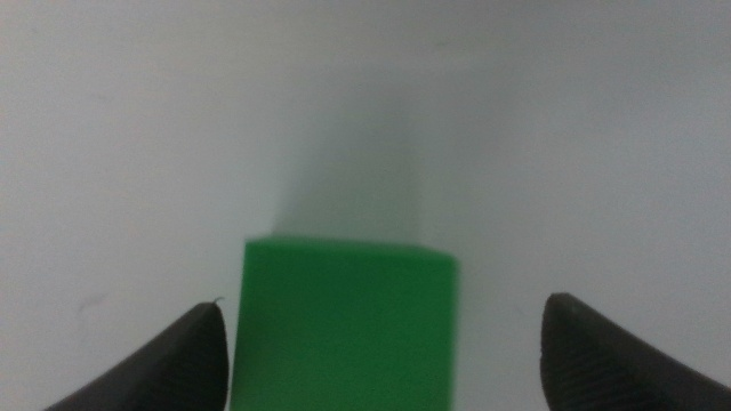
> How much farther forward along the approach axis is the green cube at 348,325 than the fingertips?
Something like 0.014 m.
